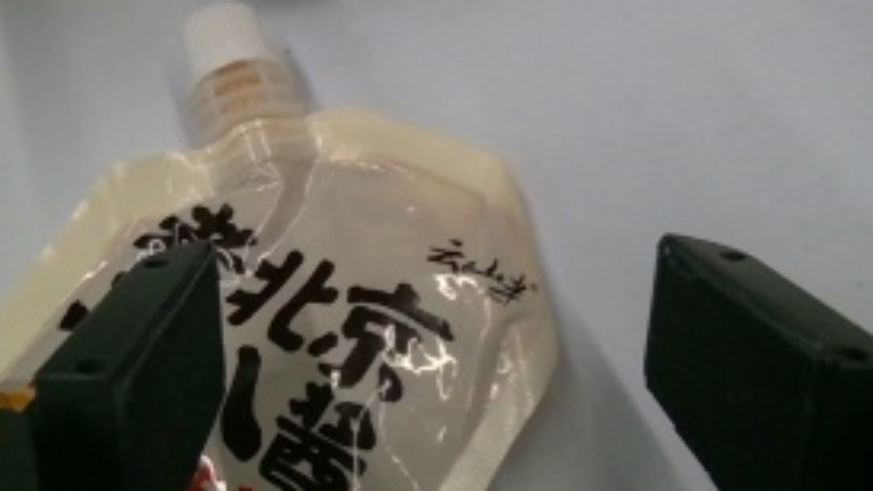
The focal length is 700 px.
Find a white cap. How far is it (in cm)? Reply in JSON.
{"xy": [221, 43], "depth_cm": 13.3}
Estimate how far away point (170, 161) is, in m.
0.13
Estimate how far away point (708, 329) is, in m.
0.08
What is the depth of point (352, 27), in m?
0.16
